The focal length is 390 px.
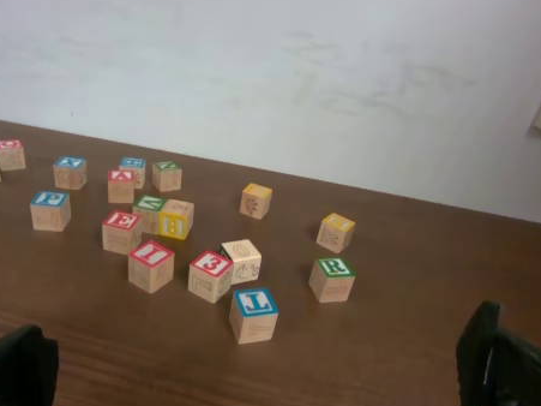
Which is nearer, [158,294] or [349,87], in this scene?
[158,294]

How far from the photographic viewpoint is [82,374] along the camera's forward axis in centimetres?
26.1

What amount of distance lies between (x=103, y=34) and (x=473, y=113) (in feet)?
1.78

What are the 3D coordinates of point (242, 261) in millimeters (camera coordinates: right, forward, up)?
(-26, 364, -54)

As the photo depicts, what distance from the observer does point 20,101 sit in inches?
23.98

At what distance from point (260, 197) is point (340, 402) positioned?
0.26m

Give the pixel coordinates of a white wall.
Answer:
(218, 64)

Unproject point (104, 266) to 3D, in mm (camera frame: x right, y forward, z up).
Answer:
(-160, 363, -61)

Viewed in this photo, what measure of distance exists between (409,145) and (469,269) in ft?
0.68

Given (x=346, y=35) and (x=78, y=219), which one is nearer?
(x=78, y=219)

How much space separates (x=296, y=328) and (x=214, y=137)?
366mm

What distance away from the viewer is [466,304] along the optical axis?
1.380 feet

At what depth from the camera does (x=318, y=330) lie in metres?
0.34

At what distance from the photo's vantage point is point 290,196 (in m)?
0.57

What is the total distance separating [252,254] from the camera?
0.38m

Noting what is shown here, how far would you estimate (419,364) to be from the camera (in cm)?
33.4

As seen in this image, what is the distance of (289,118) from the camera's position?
593mm
